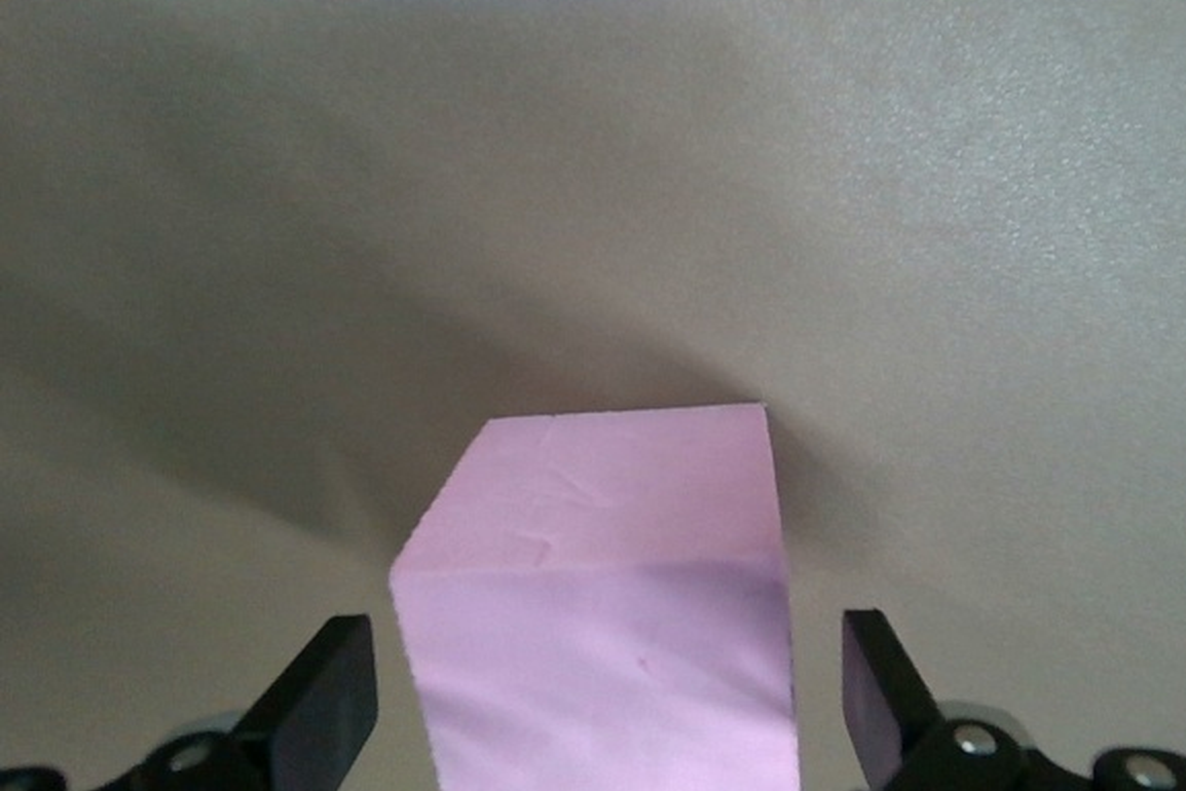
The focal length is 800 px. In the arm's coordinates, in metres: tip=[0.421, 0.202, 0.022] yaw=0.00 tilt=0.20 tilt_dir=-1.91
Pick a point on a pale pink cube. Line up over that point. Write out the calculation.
Pale pink cube: pixel (601, 629)
Where the gripper would land: (609, 623)
Gap right in the image ~ 0.003 m
Gap up in the image ~ 0.023 m
Image right, in the arm's axes = (cos(yaw), sin(yaw)) = (cos(0.00), sin(0.00)) = (1.000, 0.000)
Image up, in the arm's axes = (-sin(yaw), cos(yaw)) = (0.000, 1.000)
Move = gap right * image right + gap up * image up = 0.003 * (1.000, 0.000) + 0.023 * (0.000, 1.000) = (0.003, 0.023) m
New position = tip + move = (0.421, 0.202) + (0.003, 0.023) = (0.424, 0.225) m
Length of the move = sqrt(0.003**2 + 0.023**2) = 0.023 m
Lined up already (within 0.02 m)? 0.023 >= 0.02, so no
